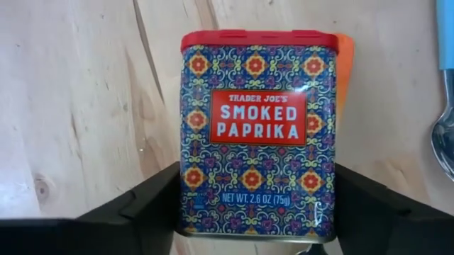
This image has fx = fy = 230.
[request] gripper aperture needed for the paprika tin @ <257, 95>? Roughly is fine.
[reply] 2 in
